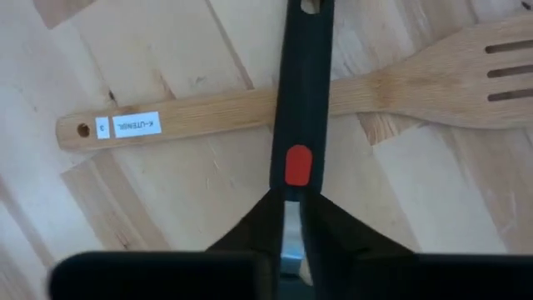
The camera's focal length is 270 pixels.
Q: With respect to the gripper, is the small white label located at [139, 124] located on the left or on the right? Return JSON.
A: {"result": "left"}
Q: With respect to the gripper, is the wooden spatula located on the left or on the right? Return JSON.
A: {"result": "right"}
Q: How far from the camera would you say the wooden spatula is? [m] Return JSON.
A: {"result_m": 0.145}
